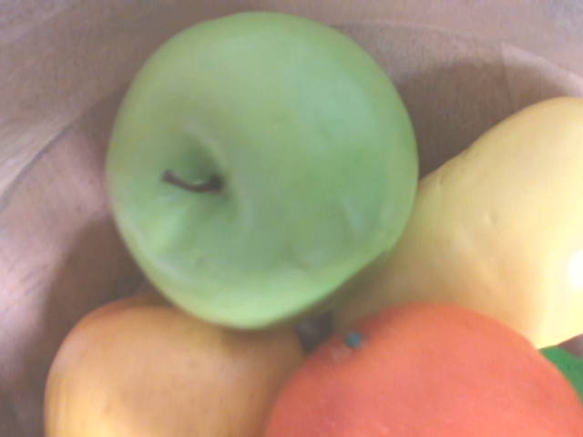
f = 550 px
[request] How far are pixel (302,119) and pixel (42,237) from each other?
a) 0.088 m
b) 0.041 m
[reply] a)
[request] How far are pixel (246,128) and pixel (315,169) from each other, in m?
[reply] 0.018 m
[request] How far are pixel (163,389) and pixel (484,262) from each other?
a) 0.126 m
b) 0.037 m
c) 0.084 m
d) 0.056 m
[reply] c)
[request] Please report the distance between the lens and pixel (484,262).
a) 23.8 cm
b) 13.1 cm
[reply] b)
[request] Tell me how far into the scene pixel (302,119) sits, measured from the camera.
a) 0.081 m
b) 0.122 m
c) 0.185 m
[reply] b)
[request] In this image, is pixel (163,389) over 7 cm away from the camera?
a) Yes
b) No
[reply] a)
